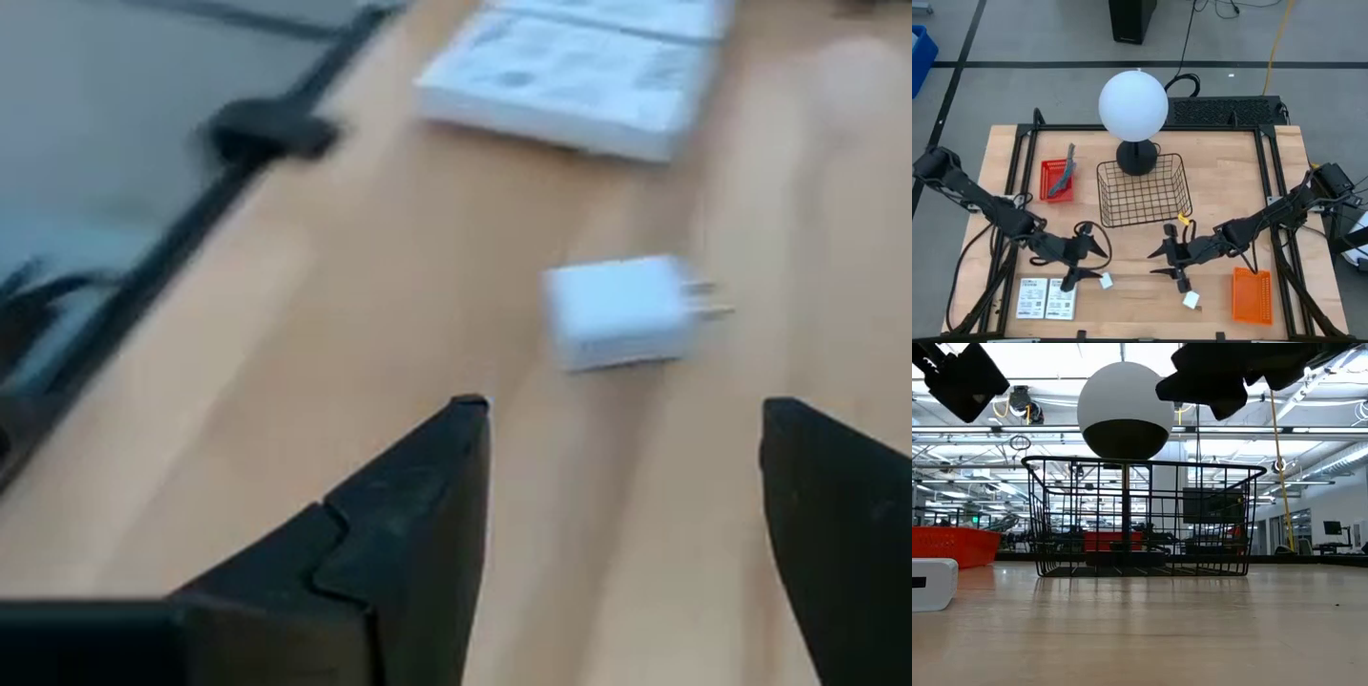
**Question:** Give the distance from the end effector fingertips to the cards at (577, 51). A rough figure will do.
**Answer:** 0.32m

